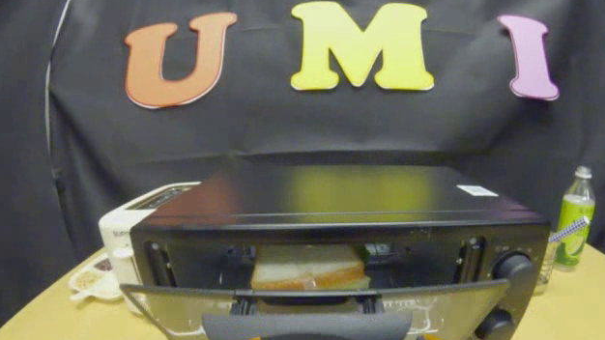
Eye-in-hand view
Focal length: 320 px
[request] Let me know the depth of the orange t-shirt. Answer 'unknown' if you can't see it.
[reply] unknown
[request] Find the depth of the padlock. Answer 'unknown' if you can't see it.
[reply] unknown
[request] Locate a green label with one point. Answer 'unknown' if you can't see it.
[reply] x=569, y=214
